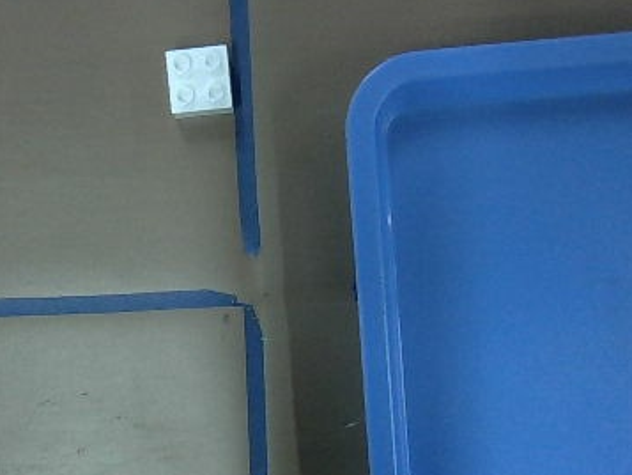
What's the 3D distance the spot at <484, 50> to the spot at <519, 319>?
5.7 in
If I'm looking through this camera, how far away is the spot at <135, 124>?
17.5 in
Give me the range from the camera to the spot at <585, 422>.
18.2 in
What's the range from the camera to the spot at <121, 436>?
17.6 in
